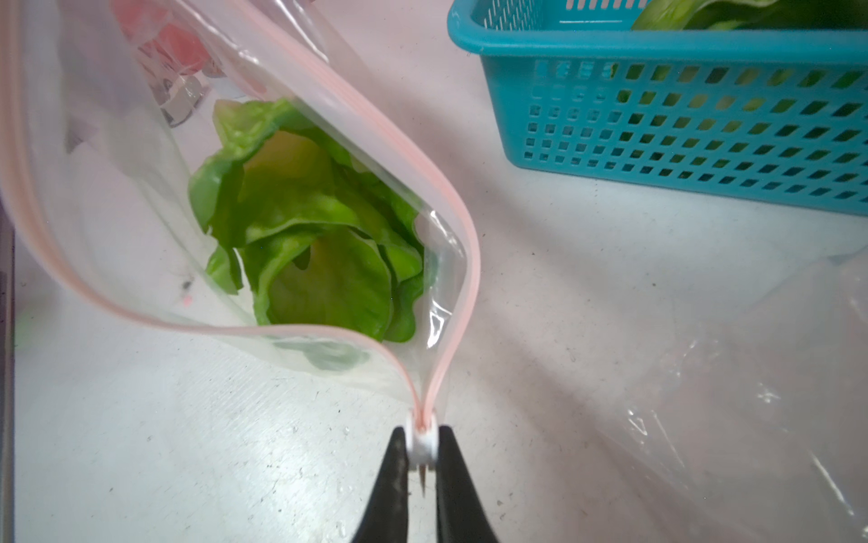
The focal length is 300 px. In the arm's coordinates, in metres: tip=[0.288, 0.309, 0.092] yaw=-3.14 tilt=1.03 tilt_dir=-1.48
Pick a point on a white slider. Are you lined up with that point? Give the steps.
White slider: pixel (421, 439)
Going straight down, the gripper lands at: (421, 444)
Gap right in the image ≈ 0.001 m
Gap up in the image ≈ 0.000 m
Image right, in the arm's axes = (cos(yaw), sin(yaw)) = (cos(-3.14), sin(-3.14)) = (-1.000, -0.002)
Image up, in the arm's axes = (-sin(yaw), cos(yaw)) = (0.002, -1.000)
Move = gap right × image right + gap up × image up = 0.001 × (-1.000, -0.002) + 0.000 × (0.002, -1.000) = (-0.001, 0.000) m
Target = tip + move = (0.288, 0.309) + (-0.001, 0.000) = (0.287, 0.309) m
Length of the move = √((-0.001)² + 0.000²) = 0.001 m
Lined up (within 0.02 m)? 0.001 < 0.02, so yes
